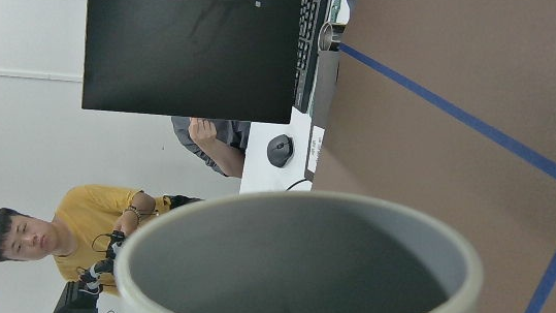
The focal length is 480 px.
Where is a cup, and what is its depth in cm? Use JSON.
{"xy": [303, 298], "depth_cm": 14.7}
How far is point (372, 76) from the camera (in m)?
0.587
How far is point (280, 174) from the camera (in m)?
1.188
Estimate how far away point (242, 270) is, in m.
0.145
